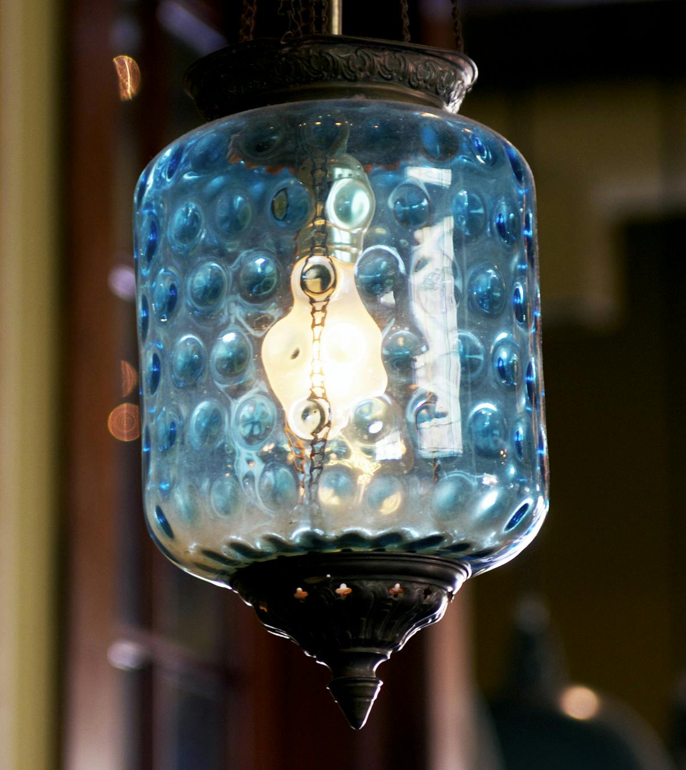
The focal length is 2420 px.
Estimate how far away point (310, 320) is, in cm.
119.3
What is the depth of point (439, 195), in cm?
122.2
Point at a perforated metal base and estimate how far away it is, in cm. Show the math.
Location: (349, 610)
Endpoints: (247, 603), (444, 610)
Span in pixels = √((444 - 247)² + (610 - 603)²) = 197 px
Real span ≈ 10.0 cm
Distance = focal length · real span / span in pixels = 2420 · 10.0 / 197 = 122.8 cm
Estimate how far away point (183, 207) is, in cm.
125.1
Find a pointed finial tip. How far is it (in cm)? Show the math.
Location: (355, 697)
Endpoints: (351, 676), (361, 729)
Span in pixels = √((361 - 351)² + (729 - 676)²) = 54 px
Real span ≈ 2.8 cm
Distance = focal length · real span / span in pixels = 2420 · 2.8 / 54 = 125.5 cm
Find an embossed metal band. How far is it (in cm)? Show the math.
Location: (327, 72)
Endpoints: (184, 79), (475, 70)
Span in pixels = √((475 - 184)² + (79 - 70)²) = 291 px
Real span ≈ 15.1 cm
Distance = focal length · real span / span in pixels = 2420 · 15.1 / 291 = 125.6 cm
